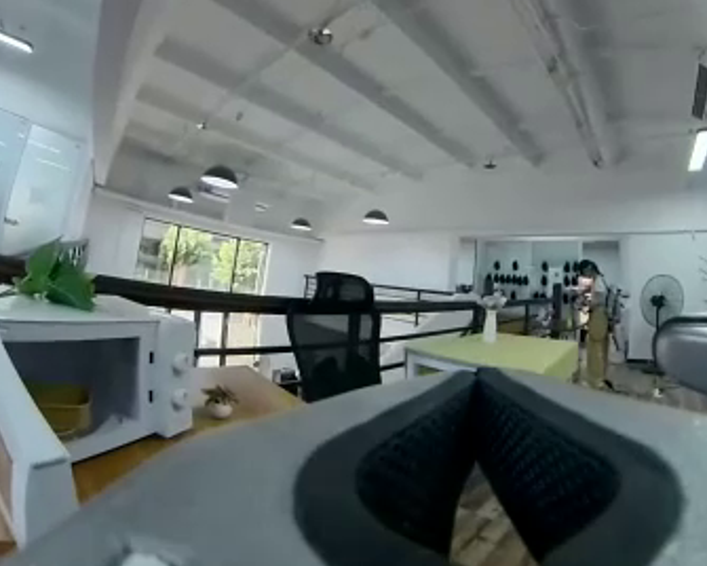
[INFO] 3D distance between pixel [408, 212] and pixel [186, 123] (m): 4.29
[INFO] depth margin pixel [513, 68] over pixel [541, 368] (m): 1.29
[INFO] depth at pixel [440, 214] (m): 5.79
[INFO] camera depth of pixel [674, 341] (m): 0.09
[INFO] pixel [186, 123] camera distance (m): 5.09
